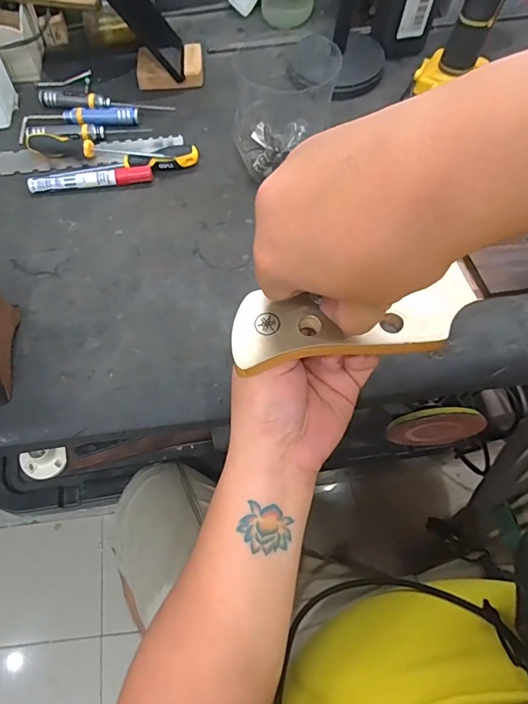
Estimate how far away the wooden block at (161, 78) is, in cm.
53.9
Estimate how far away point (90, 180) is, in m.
0.466
